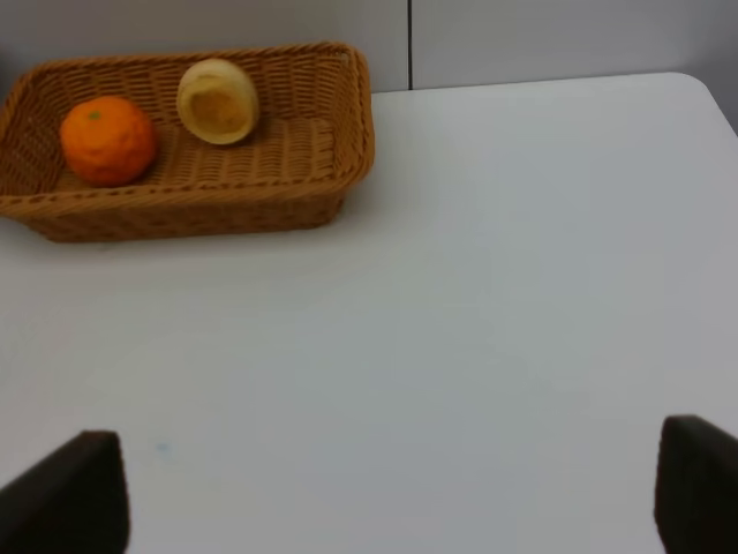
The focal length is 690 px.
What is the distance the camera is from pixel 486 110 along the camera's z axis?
0.630 meters

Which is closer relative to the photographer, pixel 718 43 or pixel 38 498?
pixel 38 498

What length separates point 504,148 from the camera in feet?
1.940

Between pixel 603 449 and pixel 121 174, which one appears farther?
pixel 121 174

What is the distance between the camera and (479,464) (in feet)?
1.308

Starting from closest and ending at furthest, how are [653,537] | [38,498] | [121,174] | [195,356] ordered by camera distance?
[38,498] → [653,537] → [195,356] → [121,174]

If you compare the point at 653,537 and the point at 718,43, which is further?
the point at 718,43

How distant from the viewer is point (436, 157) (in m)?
0.588

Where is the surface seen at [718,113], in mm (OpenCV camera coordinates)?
(301, -144, 603)

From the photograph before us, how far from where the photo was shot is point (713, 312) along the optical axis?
0.462 m

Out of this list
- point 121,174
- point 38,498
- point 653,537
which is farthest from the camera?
point 121,174

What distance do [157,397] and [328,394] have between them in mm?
108

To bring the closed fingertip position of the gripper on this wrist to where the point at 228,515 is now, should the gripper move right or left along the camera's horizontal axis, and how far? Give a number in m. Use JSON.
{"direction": "left", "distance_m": 0.082}

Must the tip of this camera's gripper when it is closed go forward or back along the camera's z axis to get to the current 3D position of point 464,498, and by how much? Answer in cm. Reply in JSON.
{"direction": "forward", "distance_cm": 26.6}

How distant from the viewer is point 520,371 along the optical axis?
1.443 ft

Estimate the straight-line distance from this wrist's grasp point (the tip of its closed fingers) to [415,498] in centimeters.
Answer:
28.3

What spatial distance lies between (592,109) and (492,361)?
0.294 m

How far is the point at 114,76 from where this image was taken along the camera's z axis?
0.604m

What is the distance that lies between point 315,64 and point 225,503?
1.242 feet

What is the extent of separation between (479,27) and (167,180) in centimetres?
30.5

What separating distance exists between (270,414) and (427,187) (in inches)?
9.25

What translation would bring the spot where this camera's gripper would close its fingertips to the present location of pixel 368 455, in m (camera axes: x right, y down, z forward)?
(-0.005, 0.070, 0.287)

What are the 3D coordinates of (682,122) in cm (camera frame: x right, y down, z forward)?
(26.7, -13.5, 59.8)

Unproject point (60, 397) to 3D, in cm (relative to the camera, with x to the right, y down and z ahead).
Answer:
(-19.5, 7.3, 44.5)

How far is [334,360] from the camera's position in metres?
0.452

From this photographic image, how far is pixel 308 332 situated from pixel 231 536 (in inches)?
5.56

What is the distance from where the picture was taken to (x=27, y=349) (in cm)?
47.3
